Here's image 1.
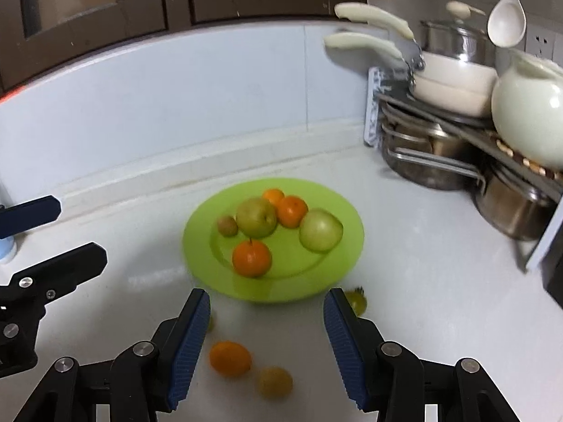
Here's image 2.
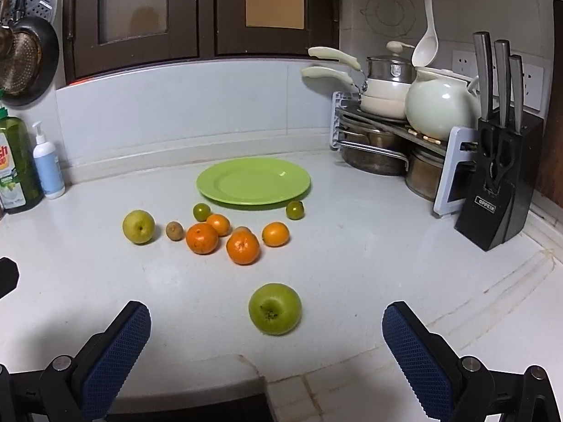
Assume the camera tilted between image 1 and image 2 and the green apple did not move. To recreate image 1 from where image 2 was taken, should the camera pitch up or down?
Down.

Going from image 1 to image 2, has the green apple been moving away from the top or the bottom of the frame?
The top.

